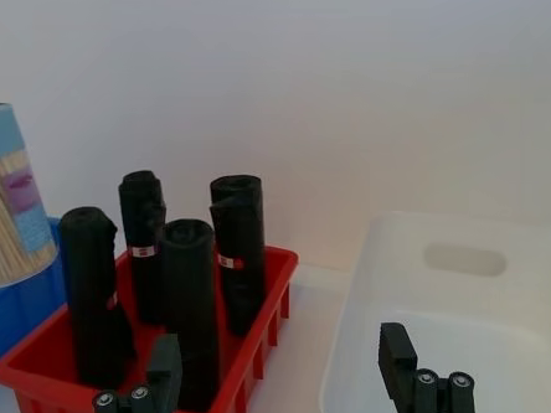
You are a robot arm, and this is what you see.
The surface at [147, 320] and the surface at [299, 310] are 0.164 m apart.
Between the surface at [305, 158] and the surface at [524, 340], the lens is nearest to the surface at [524, 340].
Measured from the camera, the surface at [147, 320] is 0.503 m away.
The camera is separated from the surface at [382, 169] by 0.547 m.
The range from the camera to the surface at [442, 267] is 0.504 m.
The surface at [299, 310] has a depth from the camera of 0.544 m.
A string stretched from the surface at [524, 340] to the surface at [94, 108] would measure 0.564 m.
